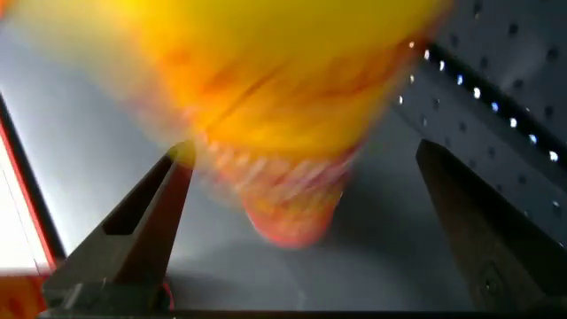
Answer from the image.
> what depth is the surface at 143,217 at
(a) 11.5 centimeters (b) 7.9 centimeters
(b)
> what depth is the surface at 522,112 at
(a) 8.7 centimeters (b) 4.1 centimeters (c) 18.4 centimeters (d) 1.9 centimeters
(c)
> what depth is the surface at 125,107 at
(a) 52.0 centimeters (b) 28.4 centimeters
(b)
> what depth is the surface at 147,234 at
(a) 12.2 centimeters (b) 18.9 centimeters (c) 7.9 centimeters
(c)
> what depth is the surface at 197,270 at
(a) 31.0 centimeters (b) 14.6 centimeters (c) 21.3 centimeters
(c)
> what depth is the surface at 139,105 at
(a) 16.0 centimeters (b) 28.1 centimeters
(b)
